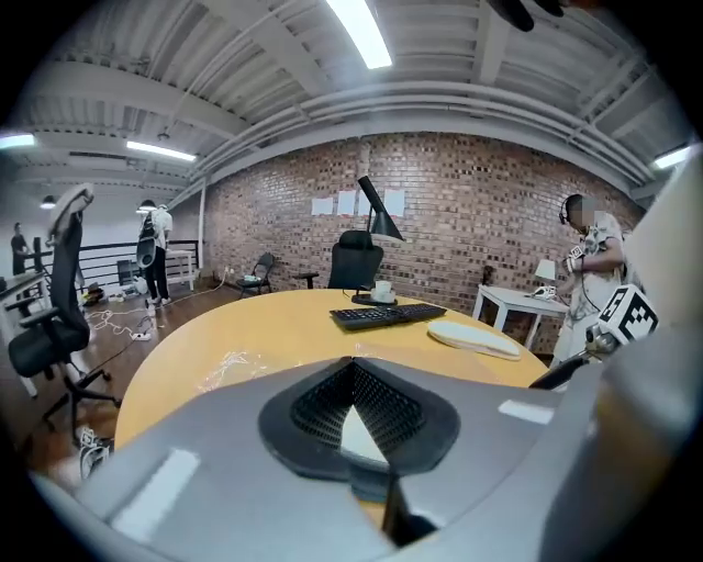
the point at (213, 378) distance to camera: 19.8 cm.
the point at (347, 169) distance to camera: 182.0 cm.
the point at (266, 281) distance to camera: 223.7 cm.
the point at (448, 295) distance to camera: 161.1 cm.
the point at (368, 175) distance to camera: 174.2 cm.
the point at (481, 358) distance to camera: 32.4 cm.
